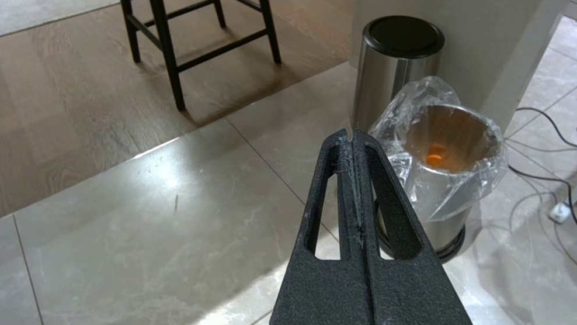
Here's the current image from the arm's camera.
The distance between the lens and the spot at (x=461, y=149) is 83.2 cm.
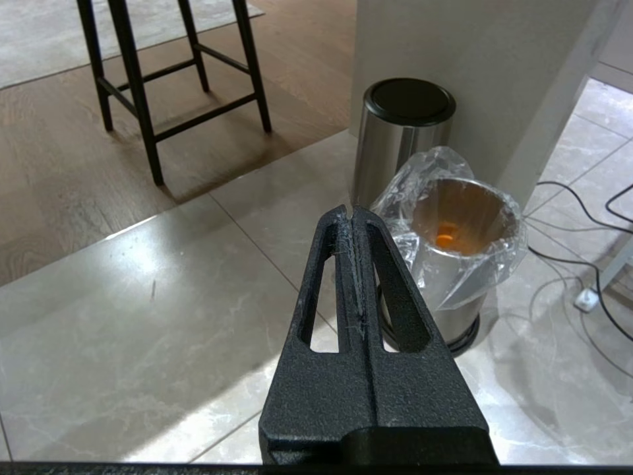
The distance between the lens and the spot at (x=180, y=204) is 124.5 cm.
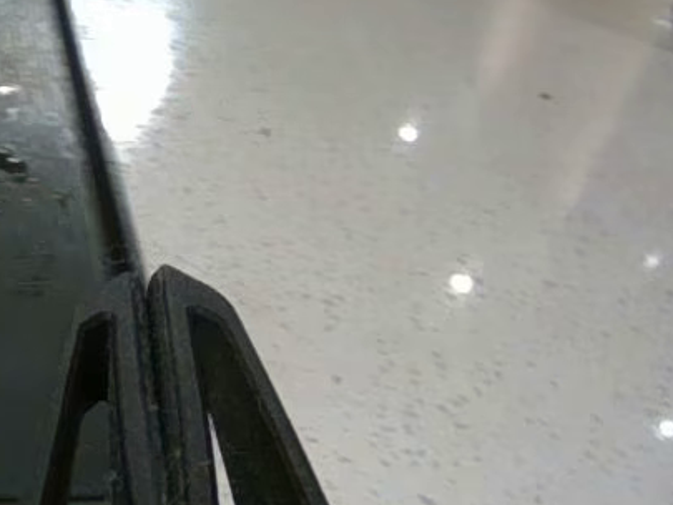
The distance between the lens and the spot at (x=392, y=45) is 54.8 cm.
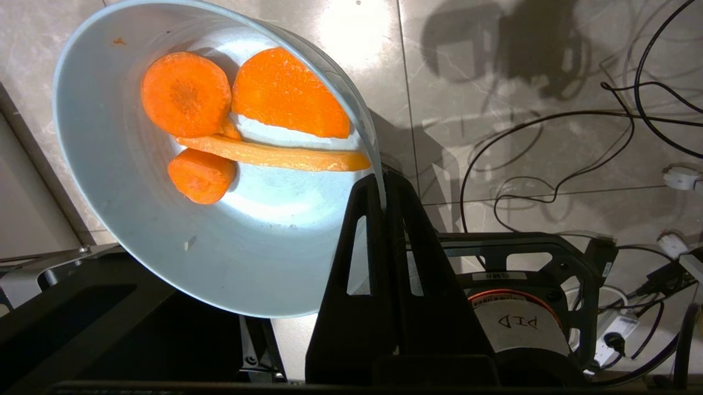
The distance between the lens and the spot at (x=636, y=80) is 64.5 cm.
